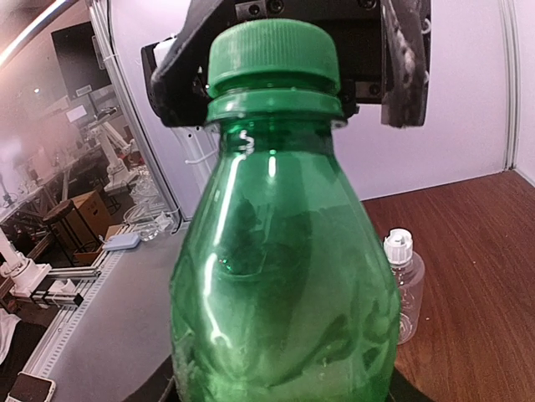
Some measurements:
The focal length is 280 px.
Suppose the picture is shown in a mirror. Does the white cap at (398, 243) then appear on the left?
Yes

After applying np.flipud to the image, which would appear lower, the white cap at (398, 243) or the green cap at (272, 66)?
The green cap

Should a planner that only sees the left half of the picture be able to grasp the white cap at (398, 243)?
No

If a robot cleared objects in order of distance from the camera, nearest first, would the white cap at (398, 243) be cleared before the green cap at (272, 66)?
No

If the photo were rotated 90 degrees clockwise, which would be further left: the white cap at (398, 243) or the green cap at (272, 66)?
The white cap

